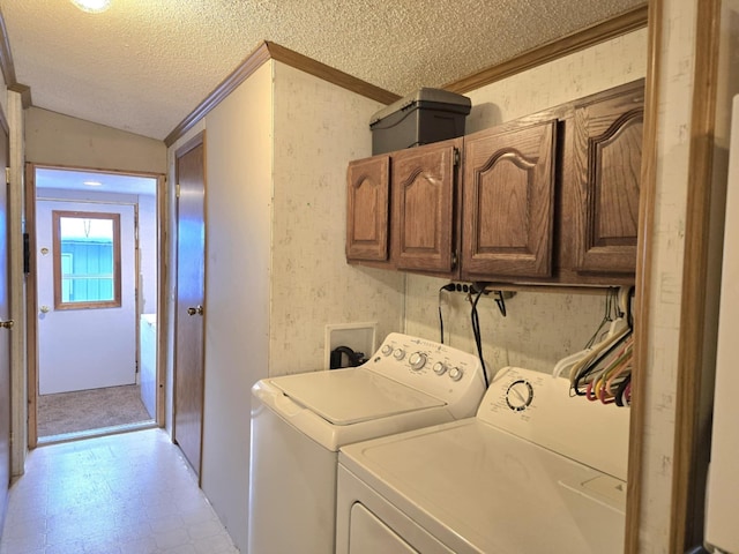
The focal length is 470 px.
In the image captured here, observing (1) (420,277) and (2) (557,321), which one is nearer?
(2) (557,321)

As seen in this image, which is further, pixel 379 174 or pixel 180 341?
pixel 180 341

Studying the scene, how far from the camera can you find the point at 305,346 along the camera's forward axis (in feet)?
6.57

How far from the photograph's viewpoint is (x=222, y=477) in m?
2.36

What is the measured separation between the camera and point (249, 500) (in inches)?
71.7

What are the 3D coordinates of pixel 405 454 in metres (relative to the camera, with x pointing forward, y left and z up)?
(1.27, -0.10, -0.48)

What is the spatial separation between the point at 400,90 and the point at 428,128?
548 millimetres

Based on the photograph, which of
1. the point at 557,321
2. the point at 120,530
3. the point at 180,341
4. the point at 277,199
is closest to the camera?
the point at 557,321

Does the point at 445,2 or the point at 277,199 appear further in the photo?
the point at 277,199

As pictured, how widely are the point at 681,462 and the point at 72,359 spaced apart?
531 cm

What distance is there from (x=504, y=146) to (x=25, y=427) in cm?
322

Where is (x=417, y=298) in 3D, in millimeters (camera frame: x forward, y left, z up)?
(2234, -228, -102)

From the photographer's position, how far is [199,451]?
2766mm

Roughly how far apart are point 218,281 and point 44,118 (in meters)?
1.76

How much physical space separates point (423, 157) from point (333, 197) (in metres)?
0.53

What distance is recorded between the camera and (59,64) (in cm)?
229

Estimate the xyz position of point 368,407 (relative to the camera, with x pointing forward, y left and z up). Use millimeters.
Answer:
(1510, 2, -422)

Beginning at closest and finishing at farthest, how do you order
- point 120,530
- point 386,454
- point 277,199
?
point 386,454
point 277,199
point 120,530

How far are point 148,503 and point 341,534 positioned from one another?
178cm

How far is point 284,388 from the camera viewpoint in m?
1.72

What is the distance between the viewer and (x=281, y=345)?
76.2 inches

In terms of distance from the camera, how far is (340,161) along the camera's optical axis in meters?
2.05

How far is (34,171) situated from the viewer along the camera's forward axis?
2.97 metres
